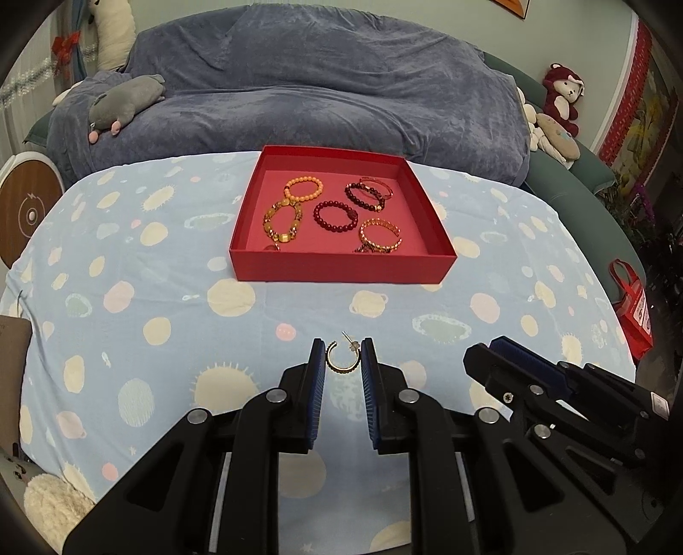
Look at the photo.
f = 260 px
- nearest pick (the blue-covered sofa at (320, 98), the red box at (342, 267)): The red box
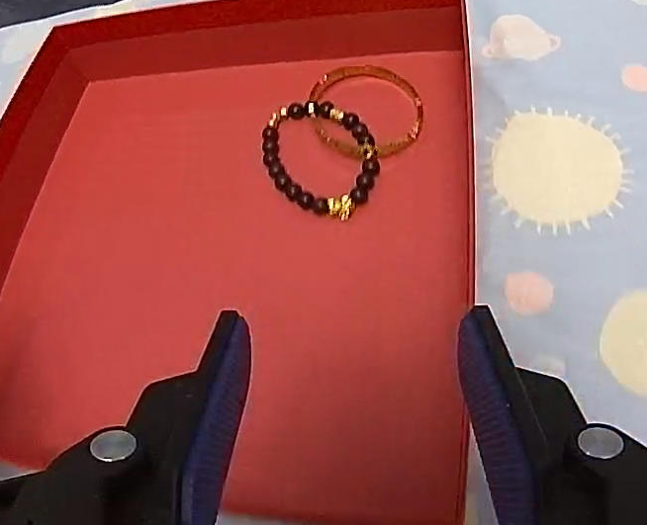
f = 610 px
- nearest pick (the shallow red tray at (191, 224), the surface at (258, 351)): The surface at (258, 351)
